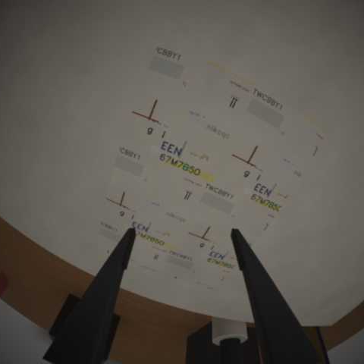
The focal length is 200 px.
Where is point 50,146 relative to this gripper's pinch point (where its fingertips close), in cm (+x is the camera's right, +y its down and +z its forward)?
(-17.6, -9.1, 5.6)

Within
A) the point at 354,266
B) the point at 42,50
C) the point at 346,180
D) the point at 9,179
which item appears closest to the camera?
the point at 42,50

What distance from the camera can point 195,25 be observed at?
15.3cm

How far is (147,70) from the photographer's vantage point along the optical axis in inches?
6.98

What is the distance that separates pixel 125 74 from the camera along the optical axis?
18.0 centimetres

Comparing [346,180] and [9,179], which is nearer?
[346,180]

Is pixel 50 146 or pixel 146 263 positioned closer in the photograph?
pixel 50 146

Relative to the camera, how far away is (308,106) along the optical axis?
17.5cm

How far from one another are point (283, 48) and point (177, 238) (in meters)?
0.27

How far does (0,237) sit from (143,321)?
1644 millimetres

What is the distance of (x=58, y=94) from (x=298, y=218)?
0.35 meters

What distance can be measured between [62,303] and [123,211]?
7.527ft

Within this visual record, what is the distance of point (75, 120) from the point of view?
20.4 cm

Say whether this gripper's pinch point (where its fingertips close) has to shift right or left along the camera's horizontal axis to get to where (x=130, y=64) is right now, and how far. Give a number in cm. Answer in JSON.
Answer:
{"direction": "left", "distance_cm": 5.6}

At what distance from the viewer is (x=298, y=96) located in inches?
6.79

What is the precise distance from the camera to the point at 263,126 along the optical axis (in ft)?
0.63

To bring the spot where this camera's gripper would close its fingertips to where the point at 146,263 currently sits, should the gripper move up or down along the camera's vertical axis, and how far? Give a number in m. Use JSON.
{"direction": "down", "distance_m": 0.085}

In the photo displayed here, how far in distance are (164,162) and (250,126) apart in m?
0.10

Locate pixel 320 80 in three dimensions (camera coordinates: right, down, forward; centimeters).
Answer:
(15.4, -11.3, 16.0)

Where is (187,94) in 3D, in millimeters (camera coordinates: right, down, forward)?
(6, -88, 185)

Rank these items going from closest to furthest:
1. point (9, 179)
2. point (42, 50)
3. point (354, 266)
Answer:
point (42, 50)
point (9, 179)
point (354, 266)

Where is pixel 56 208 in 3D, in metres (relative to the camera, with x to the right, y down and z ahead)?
(-0.196, 0.042, 0.263)

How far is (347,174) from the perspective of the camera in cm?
20.0

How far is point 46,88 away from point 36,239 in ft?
0.93

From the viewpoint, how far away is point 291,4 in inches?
5.00

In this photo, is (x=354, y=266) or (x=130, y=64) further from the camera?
(x=354, y=266)

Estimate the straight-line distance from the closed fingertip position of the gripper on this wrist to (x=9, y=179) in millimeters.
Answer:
319
